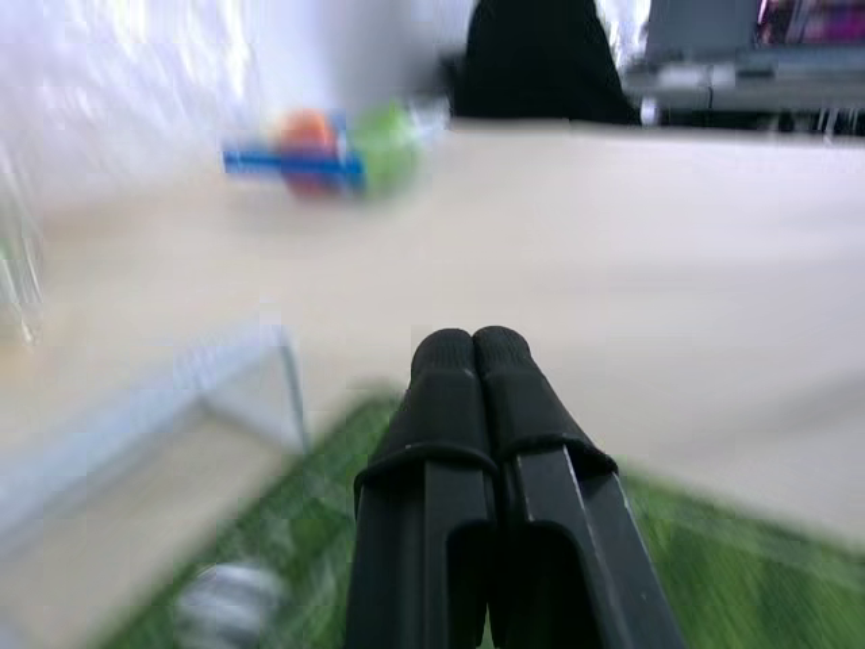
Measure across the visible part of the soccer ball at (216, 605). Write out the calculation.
True span: about 3.2 cm
Edges: (175, 605), (281, 605)
Span in the image = 281 - 175 = 106 px
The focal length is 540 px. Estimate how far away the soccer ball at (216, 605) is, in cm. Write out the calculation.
Distance from the camera = focal length * true span / span in the image = 540 * 3.2 / 106 = 16.3 cm
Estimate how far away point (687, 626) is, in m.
0.138
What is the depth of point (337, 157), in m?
0.472
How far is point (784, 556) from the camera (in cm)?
15.4
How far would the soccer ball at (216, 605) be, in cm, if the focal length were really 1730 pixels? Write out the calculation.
Distance from the camera = focal length * true span / span in the image = 1730 * 3.2 / 106 = 52.2 cm
